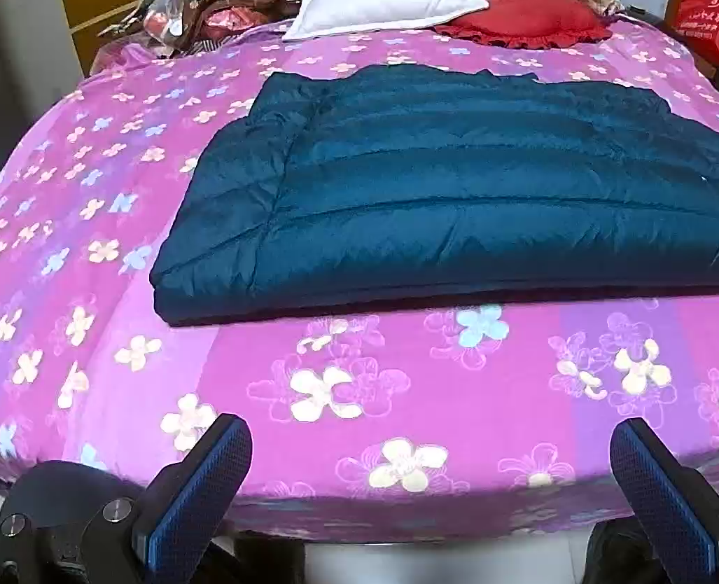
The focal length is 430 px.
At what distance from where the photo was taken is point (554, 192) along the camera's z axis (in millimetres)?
268

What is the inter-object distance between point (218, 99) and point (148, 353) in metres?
0.473

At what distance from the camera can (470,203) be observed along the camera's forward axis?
0.270 meters

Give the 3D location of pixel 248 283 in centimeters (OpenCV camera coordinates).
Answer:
(-7.7, -0.6, 29.1)

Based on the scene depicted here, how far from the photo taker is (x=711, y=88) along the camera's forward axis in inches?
23.73

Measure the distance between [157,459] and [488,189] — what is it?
0.942ft

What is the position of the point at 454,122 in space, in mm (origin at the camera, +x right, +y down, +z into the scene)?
(72, -136, 320)

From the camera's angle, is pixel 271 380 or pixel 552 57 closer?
pixel 271 380

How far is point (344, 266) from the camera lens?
0.279 m

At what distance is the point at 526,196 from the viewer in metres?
0.269

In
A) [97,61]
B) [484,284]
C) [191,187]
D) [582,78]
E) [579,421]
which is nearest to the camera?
[579,421]

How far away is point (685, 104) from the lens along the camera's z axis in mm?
534

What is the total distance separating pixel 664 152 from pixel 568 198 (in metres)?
0.137

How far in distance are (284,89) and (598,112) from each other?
1.089 ft

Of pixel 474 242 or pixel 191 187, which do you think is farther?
pixel 191 187

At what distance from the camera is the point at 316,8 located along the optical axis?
2.669 feet

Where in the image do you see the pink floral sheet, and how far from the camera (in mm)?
[472, 379], 267 mm

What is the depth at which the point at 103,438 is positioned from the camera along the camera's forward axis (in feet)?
0.864
